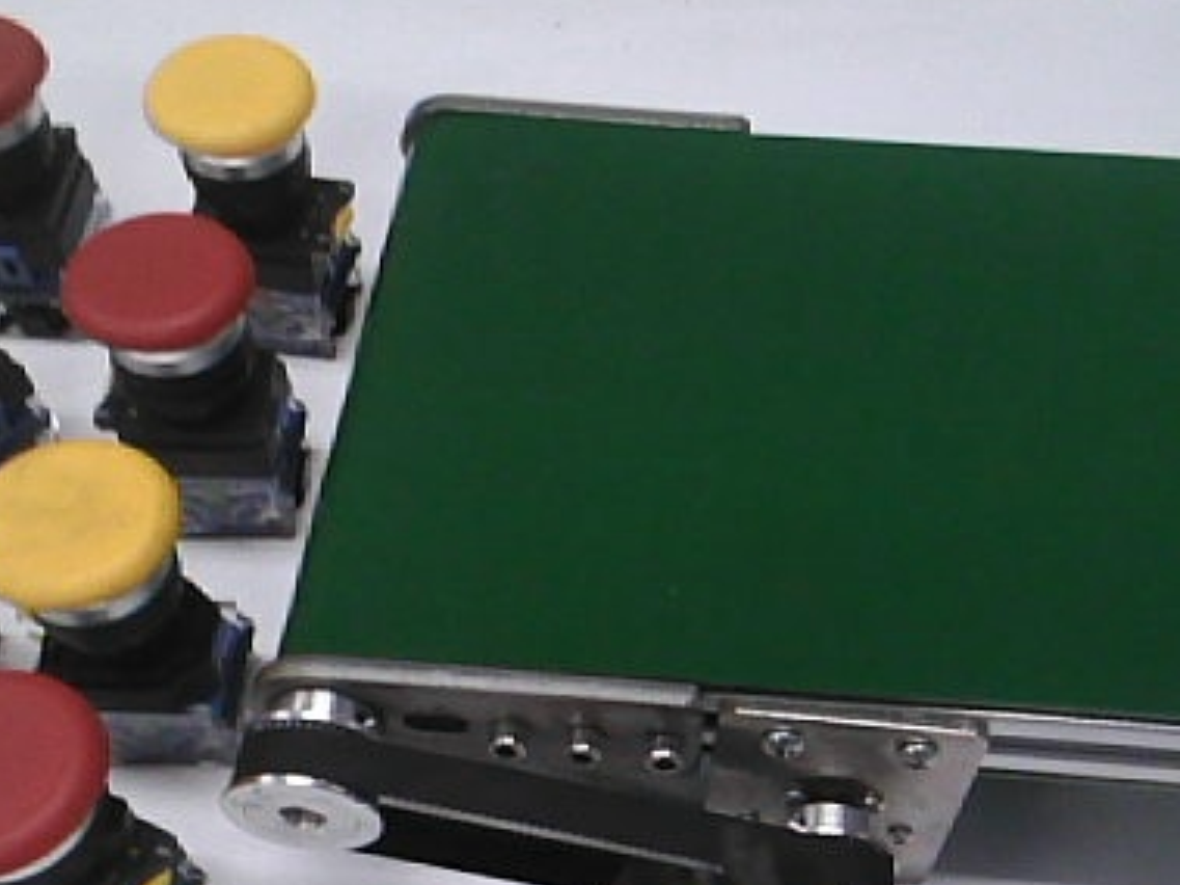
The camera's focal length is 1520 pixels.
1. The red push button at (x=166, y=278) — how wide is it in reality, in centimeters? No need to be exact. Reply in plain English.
It measures about 4 cm.
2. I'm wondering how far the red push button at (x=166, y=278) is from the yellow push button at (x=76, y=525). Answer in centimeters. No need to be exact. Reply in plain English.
Around 6 cm, point to point.
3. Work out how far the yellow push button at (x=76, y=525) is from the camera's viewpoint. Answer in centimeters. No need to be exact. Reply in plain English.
Somewhere near 28 cm.
